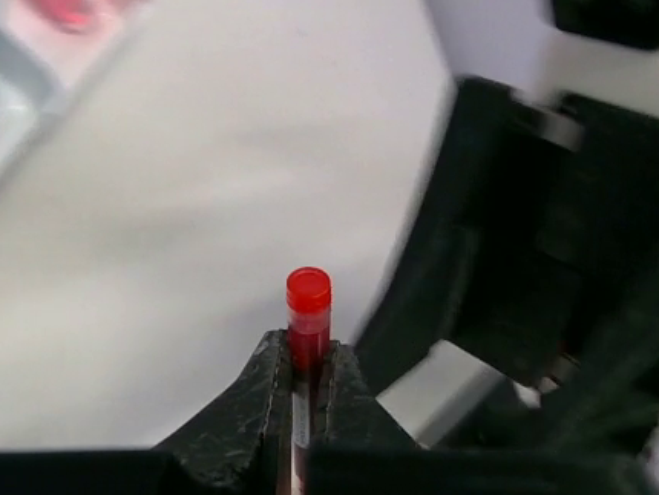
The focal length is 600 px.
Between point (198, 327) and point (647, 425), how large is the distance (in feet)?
0.966

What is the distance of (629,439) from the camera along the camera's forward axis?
0.187 m

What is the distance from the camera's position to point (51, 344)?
0.334m

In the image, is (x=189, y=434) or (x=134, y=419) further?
(x=134, y=419)

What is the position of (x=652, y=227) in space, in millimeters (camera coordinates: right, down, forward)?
(95, -6, 177)

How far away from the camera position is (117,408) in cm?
35.1

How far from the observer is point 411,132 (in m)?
0.709

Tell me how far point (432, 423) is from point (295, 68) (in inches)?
14.42

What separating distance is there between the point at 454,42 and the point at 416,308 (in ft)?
2.468

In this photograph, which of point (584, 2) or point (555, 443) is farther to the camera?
point (584, 2)

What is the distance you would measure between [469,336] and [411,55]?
60.0cm

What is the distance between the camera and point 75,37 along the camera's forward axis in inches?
15.83

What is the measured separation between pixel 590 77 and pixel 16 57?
0.304 m

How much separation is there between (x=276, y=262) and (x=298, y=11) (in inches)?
10.67

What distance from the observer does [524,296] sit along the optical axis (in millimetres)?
210

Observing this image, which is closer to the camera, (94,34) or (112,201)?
(112,201)

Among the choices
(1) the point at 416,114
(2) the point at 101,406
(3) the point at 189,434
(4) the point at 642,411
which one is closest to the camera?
(3) the point at 189,434

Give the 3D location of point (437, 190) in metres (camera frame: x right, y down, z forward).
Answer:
(0.035, -0.018, 0.197)

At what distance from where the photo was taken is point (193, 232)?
43.0cm

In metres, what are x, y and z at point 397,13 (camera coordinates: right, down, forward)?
(0.085, -0.292, 0.768)

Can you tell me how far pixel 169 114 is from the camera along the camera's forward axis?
17.49 inches

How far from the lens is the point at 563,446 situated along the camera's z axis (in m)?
0.159

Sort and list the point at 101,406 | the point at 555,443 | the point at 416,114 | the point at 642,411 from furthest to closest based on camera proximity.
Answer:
the point at 416,114 → the point at 101,406 → the point at 642,411 → the point at 555,443
